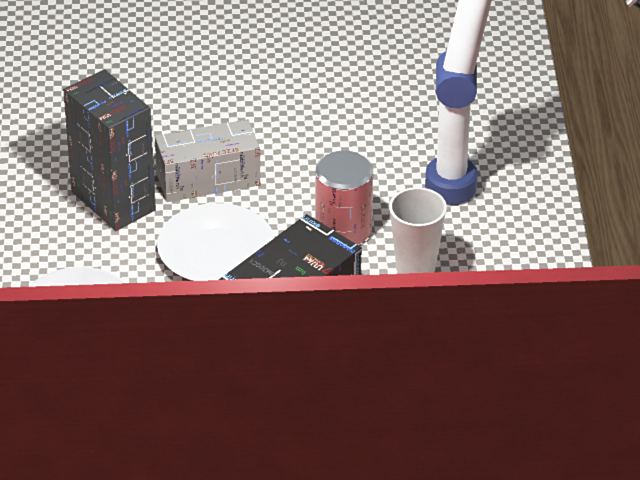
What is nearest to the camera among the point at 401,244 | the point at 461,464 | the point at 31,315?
the point at 31,315

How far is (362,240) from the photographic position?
339.3 centimetres

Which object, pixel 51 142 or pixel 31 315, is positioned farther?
pixel 51 142

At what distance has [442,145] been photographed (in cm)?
341.0

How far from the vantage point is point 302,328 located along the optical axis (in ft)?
8.836

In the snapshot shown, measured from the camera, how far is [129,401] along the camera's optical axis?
275.3 centimetres

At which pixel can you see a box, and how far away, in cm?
(110, 149), 332.0 cm

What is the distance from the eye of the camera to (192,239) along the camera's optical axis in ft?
11.156

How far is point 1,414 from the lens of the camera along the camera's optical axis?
2755mm

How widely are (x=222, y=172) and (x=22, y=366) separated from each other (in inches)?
31.19

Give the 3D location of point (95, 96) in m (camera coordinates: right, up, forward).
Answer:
(-0.285, 0.182, 3.340)

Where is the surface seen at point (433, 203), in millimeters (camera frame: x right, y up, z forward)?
(144, 46, 3324)

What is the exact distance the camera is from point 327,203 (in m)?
3.346

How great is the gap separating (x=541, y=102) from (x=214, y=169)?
0.484 m

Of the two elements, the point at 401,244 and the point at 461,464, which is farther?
the point at 401,244

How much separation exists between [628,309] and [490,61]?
40.58 inches

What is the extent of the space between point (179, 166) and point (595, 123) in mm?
1607

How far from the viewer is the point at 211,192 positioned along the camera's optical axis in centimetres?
346.7
